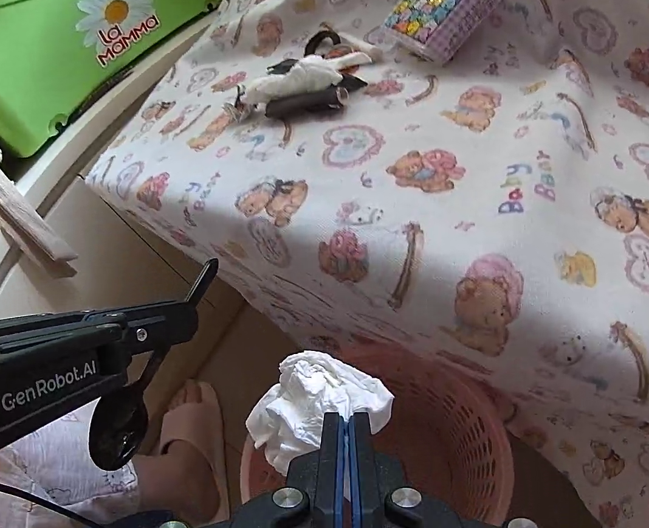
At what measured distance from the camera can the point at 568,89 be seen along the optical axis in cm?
15.8

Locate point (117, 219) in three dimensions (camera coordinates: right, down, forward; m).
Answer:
(-0.258, -0.064, 0.415)

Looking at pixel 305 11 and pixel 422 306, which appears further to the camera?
pixel 305 11

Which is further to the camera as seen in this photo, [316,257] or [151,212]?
[151,212]

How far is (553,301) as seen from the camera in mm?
108

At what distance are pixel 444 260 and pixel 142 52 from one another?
50.5cm

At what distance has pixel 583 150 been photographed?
0.141 m

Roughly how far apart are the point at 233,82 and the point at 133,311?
0.740 ft

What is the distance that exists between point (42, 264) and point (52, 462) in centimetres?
21.6

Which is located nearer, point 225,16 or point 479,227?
point 479,227

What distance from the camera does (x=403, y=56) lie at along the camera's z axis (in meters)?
0.236

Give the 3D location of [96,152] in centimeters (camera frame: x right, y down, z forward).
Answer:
(-26.6, -14.1, 36.7)

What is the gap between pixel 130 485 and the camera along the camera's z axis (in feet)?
0.869

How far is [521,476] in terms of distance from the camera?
0.382m

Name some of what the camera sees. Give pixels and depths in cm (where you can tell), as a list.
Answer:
- green La Mamma bin (60, 20)
- crumpled white tissue (315, 398): 12.6 cm

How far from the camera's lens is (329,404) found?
0.125 m

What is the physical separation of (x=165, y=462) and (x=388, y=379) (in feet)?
1.079

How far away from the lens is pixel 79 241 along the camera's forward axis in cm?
37.6
